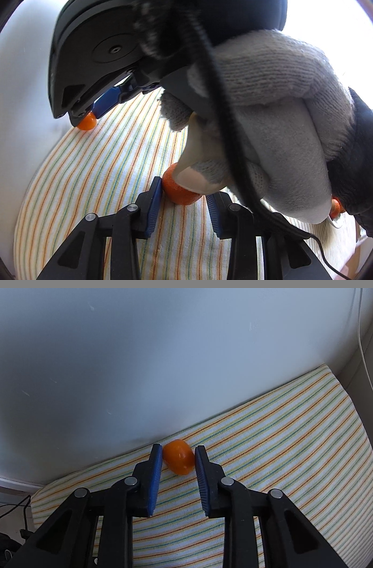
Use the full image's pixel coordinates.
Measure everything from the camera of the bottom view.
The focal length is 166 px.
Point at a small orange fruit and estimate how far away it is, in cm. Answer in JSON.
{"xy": [178, 460], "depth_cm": 11.3}
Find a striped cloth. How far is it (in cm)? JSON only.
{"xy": [282, 467], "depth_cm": 9.6}
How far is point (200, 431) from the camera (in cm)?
12.3
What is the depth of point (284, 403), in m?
0.114
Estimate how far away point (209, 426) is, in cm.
12.3
